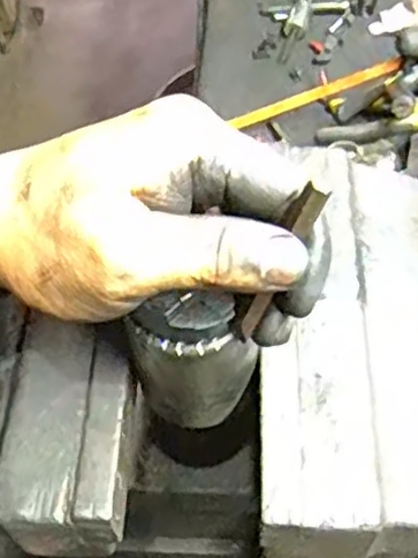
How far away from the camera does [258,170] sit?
9.87 inches

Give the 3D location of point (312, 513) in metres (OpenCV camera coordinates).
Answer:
(0.040, 0.089, 0.288)

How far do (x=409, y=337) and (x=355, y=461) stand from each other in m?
0.069

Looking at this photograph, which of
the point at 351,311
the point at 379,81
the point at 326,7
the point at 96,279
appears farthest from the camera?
the point at 326,7

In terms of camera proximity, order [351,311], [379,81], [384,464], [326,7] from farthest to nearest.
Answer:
1. [326,7]
2. [379,81]
3. [351,311]
4. [384,464]

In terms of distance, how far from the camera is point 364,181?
39.0cm

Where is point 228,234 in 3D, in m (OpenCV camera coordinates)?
(0.006, -0.014, 0.243)

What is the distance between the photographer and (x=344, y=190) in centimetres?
38.2

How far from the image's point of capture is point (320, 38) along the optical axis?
0.829 metres

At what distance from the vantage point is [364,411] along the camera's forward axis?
0.316 m

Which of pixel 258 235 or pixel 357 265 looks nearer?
pixel 258 235

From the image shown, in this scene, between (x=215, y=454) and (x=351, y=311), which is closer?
(x=351, y=311)

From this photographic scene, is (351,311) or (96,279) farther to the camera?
(351,311)

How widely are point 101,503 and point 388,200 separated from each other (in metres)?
0.209

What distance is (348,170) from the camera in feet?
1.284

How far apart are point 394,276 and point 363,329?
0.125ft

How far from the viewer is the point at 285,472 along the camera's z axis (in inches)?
11.67

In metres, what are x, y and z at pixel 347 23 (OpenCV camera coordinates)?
(0.154, -0.285, 0.840)

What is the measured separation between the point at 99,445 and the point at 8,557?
114.3 centimetres

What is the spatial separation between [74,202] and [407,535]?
18.4 centimetres

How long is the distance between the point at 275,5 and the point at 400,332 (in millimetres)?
626

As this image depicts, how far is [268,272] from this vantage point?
0.248 metres

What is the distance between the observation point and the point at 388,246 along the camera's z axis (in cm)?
37.0
